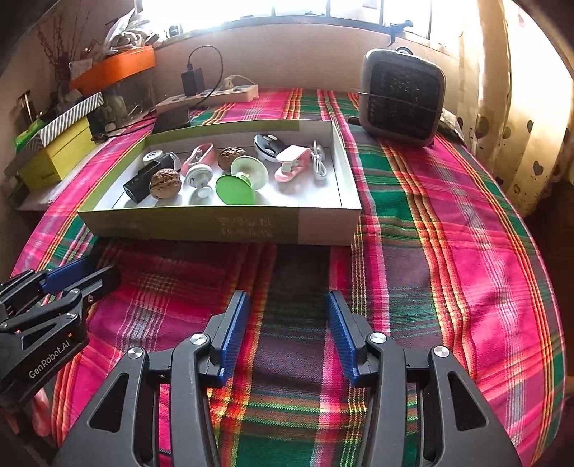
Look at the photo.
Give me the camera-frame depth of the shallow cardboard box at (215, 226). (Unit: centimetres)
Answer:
approximately 14 centimetres
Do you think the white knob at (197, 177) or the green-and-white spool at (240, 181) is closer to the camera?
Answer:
the green-and-white spool
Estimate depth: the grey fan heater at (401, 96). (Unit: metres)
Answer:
approximately 0.21 metres
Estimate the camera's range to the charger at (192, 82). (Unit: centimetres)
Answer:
approximately 38 centimetres
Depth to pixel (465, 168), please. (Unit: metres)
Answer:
approximately 0.24 metres
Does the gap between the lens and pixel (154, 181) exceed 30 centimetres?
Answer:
no
